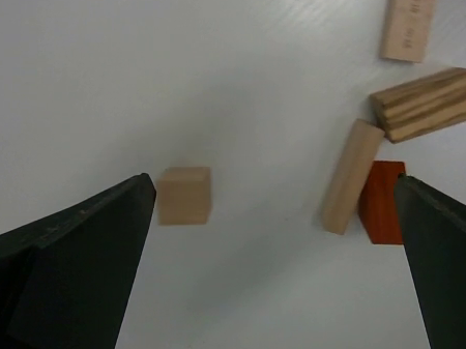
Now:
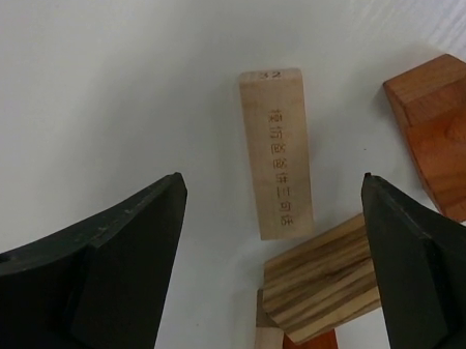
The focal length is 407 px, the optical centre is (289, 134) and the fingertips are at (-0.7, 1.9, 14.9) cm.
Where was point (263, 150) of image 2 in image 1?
out of view
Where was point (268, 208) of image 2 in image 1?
[396, 31]
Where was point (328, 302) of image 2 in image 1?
[428, 107]
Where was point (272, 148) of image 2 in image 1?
out of view
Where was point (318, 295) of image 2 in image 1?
[422, 97]
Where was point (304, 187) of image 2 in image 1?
[427, 21]
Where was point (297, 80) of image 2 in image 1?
out of view
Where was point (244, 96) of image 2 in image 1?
out of view
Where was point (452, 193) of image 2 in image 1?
out of view
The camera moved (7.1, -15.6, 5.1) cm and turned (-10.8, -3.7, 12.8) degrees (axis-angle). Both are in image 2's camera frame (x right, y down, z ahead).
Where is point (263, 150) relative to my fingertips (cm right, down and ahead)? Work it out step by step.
In image 1: out of view, so can't triangulate
Depth ≈ 16.7 cm
Right of the camera = (x - centre x) * depth / focal length = (263 - 289) * 16.7 / 407 = -1.1 cm
Down from the camera = (y - centre y) * depth / focal length = (150 - 134) * 16.7 / 407 = 0.7 cm
Offset = (right, down, depth) - fingertips = (-1.1, 0.7, 16.7) - (-0.7, 1.9, 14.9) = (-0.4, -1.2, 1.8) cm
Would closing now pinch that exact spot? no
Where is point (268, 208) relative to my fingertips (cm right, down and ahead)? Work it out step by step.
In image 1: (396, 31)
Lens distortion: small
Corrected for the turn = (396, 31) rotated by (10.8, 3.7, -12.8) degrees = (397, -85)
Shift in y = -85 - 208 = -293 px
Pixels from centre = -85 - 134 = -219 px
Depth = (focal length * move down - pixels from centre * move ahead) / shift = (407 * (-15.6) - (-219) * 5.1) / (-293) = (-6349.2 - (-1116.9)) / (-293) = -5232.3 / (-293) = 17.9 cm
Right of the camera = (x - centre x) * depth / focal length = (268 - 289) * 17.9 / 407 = -0.9 cm
Down from the camera = (y - centre y) * depth / focal length = (208 - 134) * 17.9 / 407 = 3.3 cm
Offset = (right, down, depth) - fingertips = (-0.9, 3.3, 17.9) - (-0.7, 1.9, 14.9) = (-0.2, 1.4, 3.0) cm
Would closing now pinch that exact spot? no
